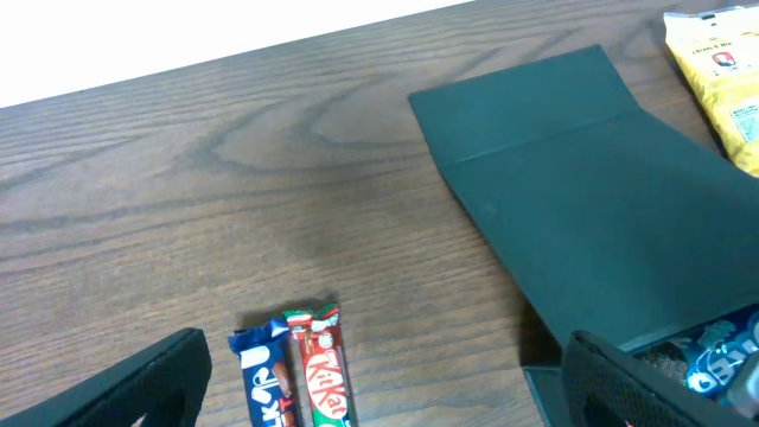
The TCP must translate sideways to align with the yellow packet, by 30.6 cm right.
To line up with the blue chocolate bar @ (259, 343), the gripper must shift left.
Per the wrist feed, pointing the jaws at the yellow packet needs a move up.
